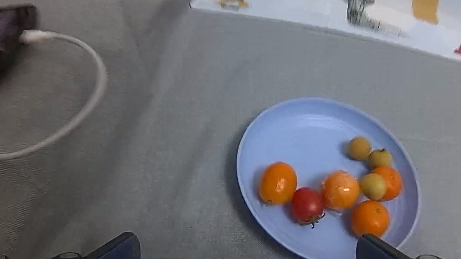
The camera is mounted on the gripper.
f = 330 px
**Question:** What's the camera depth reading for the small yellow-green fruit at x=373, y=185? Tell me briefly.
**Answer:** About 30.2 cm.

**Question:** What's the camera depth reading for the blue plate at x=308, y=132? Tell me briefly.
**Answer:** About 36.6 cm.

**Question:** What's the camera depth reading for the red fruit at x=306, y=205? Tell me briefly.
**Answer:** About 29.4 cm.

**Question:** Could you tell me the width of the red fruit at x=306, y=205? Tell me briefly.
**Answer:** Probably around 3.0 cm.

